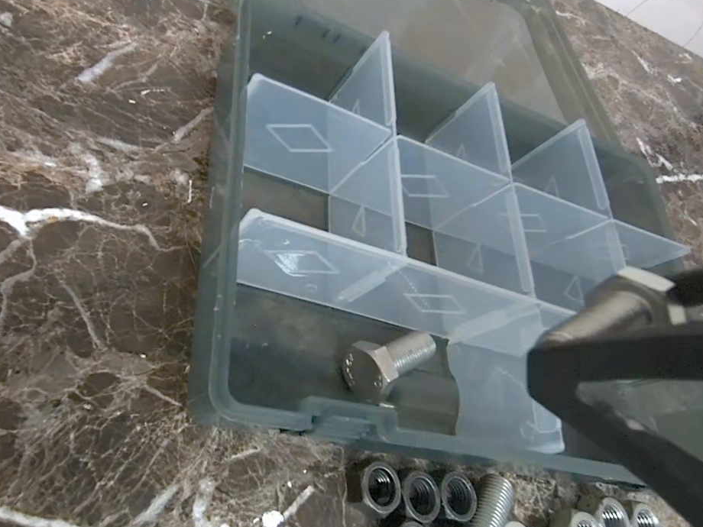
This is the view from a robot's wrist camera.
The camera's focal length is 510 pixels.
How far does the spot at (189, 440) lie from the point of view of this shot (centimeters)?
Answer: 20.2 cm
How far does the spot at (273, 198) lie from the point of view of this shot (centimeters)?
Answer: 27.3 cm
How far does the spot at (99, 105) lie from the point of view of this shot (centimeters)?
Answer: 23.3 cm
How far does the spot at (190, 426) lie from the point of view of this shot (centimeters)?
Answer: 20.4 cm
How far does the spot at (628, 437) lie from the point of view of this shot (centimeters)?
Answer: 15.2 cm
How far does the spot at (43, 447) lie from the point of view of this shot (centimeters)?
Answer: 16.8 cm
